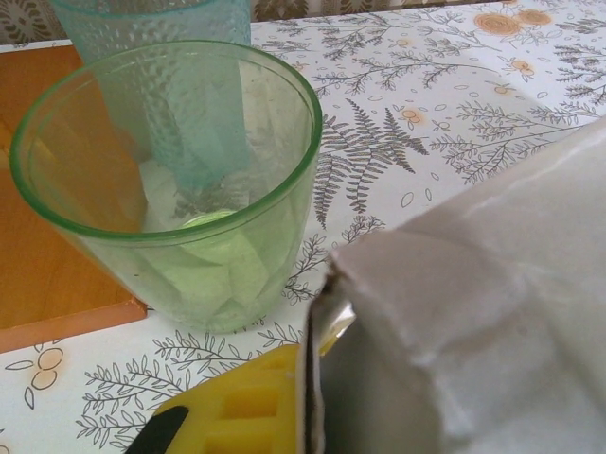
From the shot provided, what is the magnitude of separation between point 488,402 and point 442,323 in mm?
30

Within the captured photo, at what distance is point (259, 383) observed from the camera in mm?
72

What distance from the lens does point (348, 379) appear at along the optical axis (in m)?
0.072

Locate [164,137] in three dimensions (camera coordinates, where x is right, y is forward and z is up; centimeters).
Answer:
(-5.7, 14.8, 3.6)

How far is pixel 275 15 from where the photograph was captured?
1.095ft

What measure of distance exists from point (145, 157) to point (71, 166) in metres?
0.037

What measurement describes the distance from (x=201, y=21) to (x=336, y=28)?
8.63 inches

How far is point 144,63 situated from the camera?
4.97 inches

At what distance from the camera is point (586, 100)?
0.264m

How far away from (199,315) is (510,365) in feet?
0.373

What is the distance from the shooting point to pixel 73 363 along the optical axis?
15.1 cm

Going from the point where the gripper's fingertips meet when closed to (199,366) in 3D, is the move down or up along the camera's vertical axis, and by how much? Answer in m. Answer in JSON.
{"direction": "down", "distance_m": 0.023}

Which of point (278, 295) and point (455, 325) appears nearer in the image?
point (455, 325)

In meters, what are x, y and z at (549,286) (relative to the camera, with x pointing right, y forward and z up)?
(0.094, 0.141, -0.023)

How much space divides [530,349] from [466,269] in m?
0.036

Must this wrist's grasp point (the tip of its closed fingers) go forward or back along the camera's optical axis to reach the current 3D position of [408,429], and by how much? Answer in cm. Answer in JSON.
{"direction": "back", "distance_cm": 3.6}

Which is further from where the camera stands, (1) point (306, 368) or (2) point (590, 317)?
(2) point (590, 317)

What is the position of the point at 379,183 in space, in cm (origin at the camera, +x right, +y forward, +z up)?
(4.2, 21.3, 2.6)

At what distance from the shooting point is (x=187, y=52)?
0.127 metres

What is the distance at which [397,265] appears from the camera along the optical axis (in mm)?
149

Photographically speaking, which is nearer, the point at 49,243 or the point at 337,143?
the point at 49,243

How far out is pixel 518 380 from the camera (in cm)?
12.9

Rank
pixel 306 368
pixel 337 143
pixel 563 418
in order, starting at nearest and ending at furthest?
pixel 306 368
pixel 563 418
pixel 337 143

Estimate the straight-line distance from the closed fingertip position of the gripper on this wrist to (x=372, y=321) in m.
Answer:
0.051

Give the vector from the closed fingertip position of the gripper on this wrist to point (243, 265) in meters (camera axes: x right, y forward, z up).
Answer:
(-0.020, 0.014, 0.023)

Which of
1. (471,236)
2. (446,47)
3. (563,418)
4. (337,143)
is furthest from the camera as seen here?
(446,47)

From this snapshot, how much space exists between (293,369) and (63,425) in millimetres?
116
